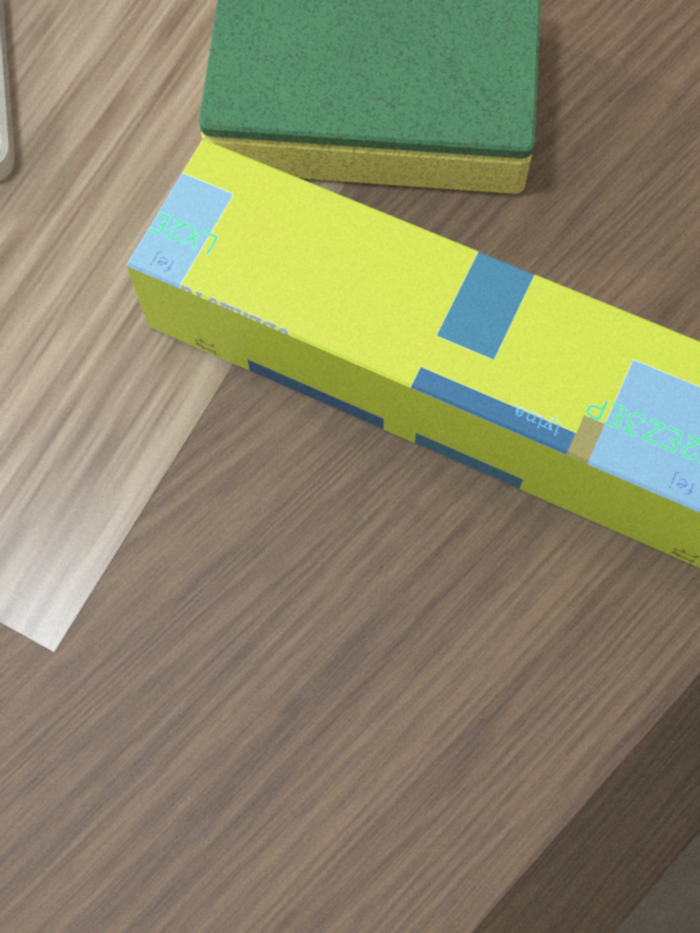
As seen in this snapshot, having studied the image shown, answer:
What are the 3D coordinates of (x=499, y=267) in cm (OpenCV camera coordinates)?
(4.4, -5.8, 35.5)

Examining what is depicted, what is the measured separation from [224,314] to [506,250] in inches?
4.12

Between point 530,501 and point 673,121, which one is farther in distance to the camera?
point 673,121

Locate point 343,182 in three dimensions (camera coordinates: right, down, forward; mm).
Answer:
(-2, -97, 414)

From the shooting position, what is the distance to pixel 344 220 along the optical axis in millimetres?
361

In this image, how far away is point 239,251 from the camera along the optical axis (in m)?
0.36

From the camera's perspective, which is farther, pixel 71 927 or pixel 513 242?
pixel 513 242

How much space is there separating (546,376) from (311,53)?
0.463ft

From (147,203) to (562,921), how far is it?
79.5cm

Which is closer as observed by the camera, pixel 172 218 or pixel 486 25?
pixel 172 218

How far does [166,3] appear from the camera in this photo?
0.44 m

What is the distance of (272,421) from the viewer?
38.5 cm

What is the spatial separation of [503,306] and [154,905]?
0.20 m

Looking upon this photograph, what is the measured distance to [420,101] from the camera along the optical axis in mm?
392

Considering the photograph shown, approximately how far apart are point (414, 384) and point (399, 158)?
0.09m

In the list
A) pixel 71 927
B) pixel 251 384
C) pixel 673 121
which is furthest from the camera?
pixel 673 121

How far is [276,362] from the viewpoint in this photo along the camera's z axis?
372 mm

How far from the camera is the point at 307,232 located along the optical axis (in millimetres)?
360

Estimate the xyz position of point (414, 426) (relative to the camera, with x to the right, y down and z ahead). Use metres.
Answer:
(0.019, -0.012, 0.369)

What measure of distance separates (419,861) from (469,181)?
0.710 feet

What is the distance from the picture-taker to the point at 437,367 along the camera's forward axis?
1.131 ft

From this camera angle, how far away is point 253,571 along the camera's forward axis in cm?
36.8

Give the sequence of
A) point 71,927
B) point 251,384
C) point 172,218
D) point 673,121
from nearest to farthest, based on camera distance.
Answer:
point 71,927, point 172,218, point 251,384, point 673,121
